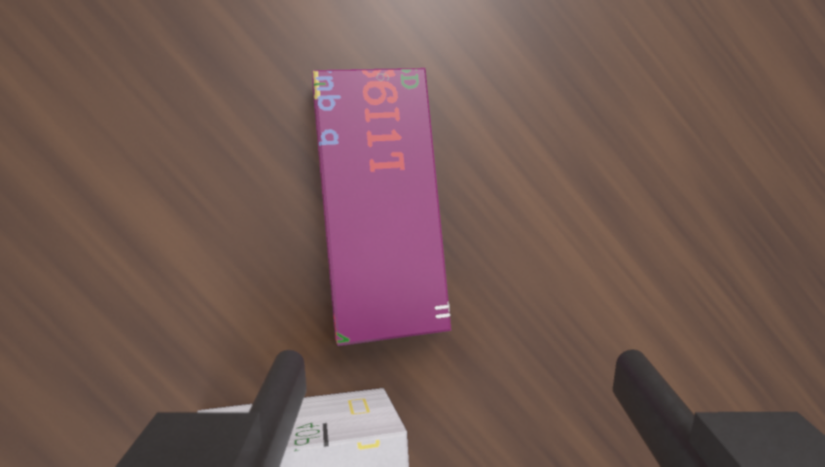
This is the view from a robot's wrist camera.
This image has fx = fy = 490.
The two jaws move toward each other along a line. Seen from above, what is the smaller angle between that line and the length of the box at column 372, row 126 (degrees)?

Approx. 85°.

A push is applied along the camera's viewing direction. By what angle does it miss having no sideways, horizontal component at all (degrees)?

Approx. 12°.

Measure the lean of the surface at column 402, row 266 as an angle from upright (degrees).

Approx. 90°.

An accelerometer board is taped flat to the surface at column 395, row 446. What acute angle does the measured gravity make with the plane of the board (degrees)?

Approx. 90°.

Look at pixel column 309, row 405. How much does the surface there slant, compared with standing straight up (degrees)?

Approx. 0°.

